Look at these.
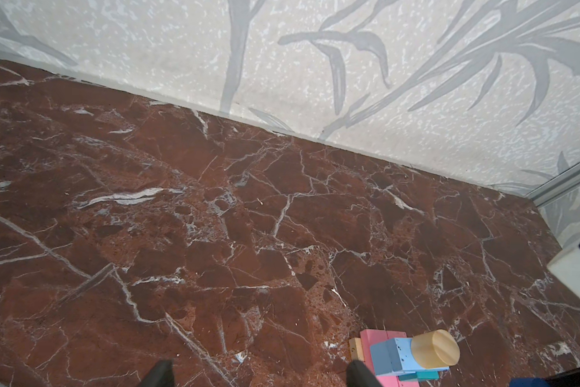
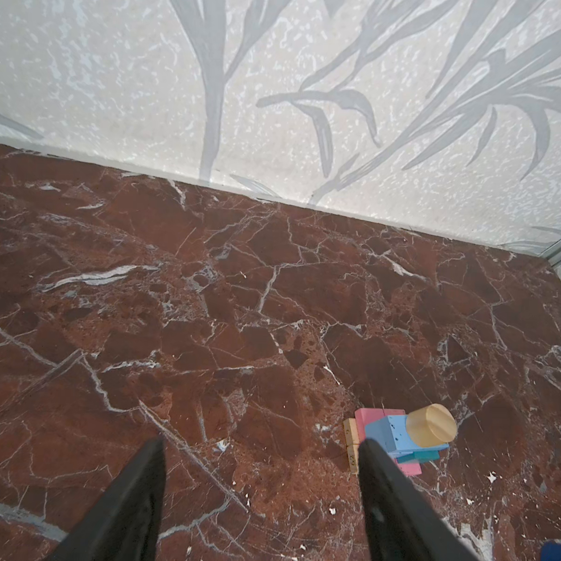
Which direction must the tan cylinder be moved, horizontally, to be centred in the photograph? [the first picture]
left
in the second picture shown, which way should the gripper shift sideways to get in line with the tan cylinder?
right
